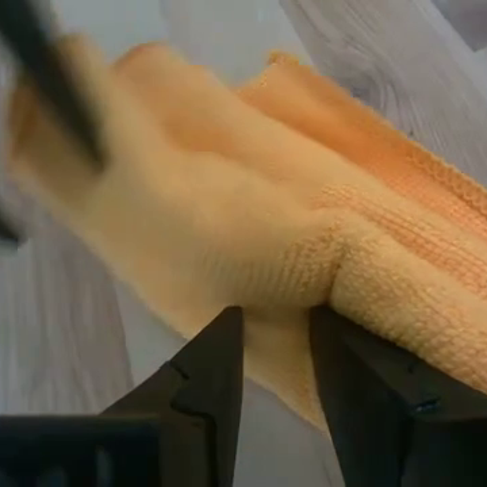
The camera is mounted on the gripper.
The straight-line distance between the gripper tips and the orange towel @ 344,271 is 0.028 metres.
